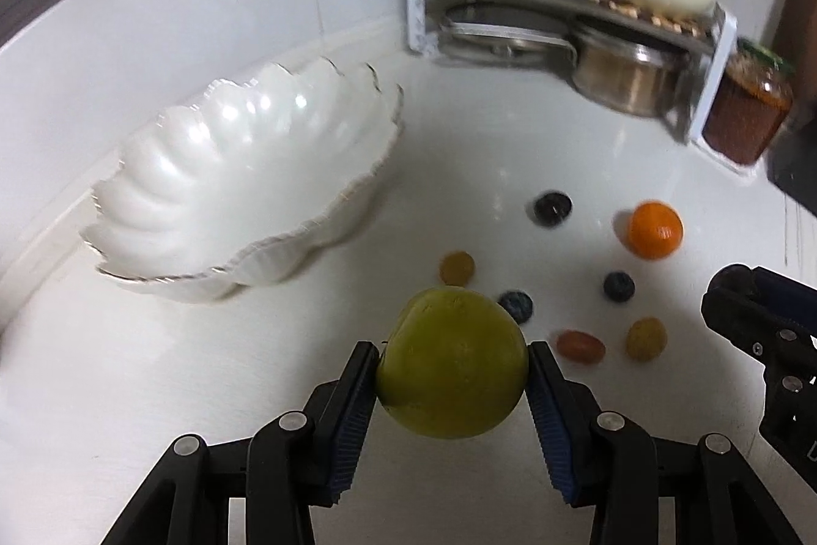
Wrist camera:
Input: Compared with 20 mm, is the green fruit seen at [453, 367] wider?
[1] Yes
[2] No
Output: 1
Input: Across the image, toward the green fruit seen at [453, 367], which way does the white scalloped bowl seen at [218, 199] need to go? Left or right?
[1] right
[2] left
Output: 1
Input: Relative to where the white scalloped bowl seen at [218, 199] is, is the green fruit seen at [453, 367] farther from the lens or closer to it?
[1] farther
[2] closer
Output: 2
